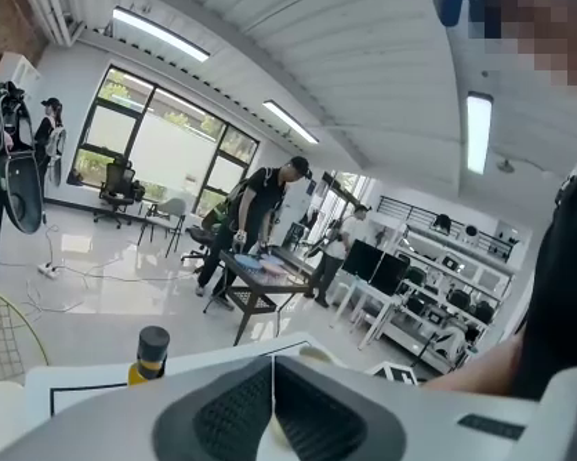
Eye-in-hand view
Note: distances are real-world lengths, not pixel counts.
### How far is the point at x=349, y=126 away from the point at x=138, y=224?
about 3.85 metres

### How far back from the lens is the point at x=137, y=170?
about 3.37 metres

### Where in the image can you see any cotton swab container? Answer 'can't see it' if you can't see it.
can't see it

